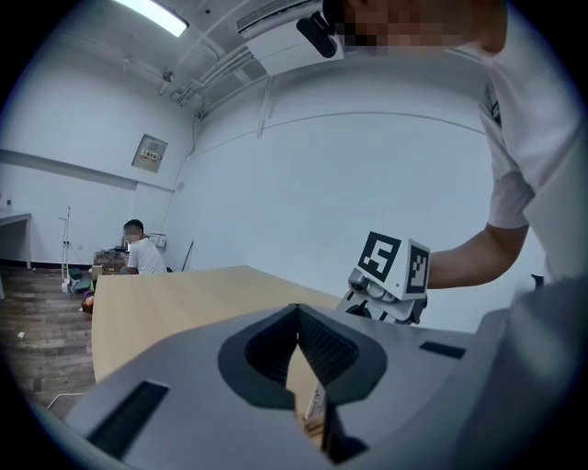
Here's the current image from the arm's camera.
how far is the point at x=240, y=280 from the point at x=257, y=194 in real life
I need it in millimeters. Roughly 764 mm.
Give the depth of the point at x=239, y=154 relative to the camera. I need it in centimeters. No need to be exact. Its depth is about 139 cm.
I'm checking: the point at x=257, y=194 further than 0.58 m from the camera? Yes
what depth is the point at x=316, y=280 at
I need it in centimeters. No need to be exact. It's about 93 cm away.
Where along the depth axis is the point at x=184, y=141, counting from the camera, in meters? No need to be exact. About 1.93 m.
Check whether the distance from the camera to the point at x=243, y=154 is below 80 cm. No
